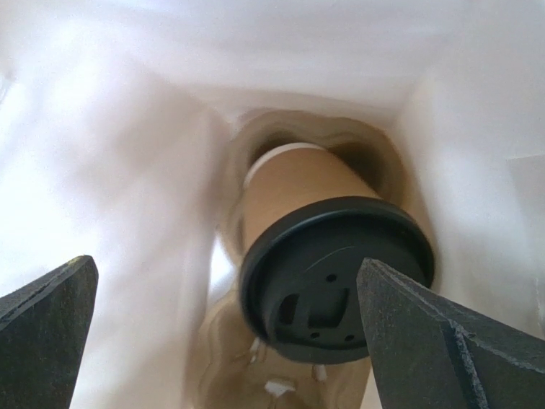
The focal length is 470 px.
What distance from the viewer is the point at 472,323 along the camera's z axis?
0.318 ft

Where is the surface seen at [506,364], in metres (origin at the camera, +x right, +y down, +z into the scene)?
(0.036, 0.025, 0.076)

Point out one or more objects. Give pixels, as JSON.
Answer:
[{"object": "takeout coffee", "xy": [335, 281]}]

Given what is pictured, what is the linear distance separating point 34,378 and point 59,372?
0.60 inches

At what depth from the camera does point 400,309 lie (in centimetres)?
11.7

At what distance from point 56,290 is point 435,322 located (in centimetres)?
8.7

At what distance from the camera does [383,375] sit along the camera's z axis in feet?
0.417

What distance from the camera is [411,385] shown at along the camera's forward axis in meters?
0.109

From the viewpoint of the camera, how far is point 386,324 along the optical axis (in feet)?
0.415

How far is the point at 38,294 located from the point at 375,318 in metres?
0.090

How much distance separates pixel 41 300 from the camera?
102mm

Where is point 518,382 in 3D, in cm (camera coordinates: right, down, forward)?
(3.6, 2.6, 7.1)

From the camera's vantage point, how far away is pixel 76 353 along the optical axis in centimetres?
12.6

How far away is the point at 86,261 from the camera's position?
138 mm
